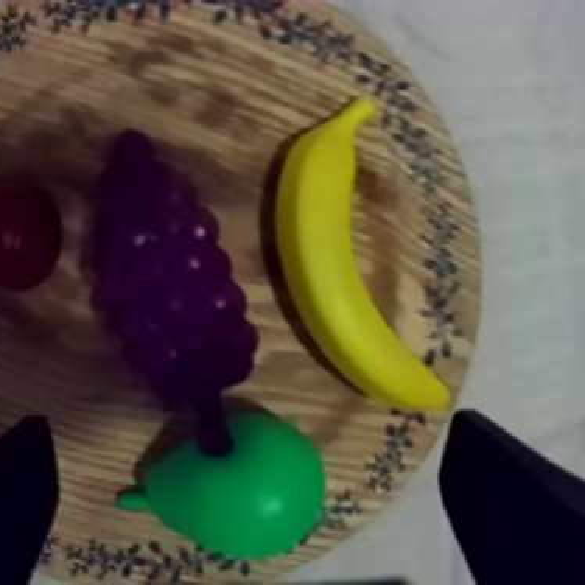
> Can the camera see the grapes right now? True or false?
true
> At which pixel can you see the board, and how far away, in cm? Answer "None" if you can't see it.
[27, 374], 27.7 cm
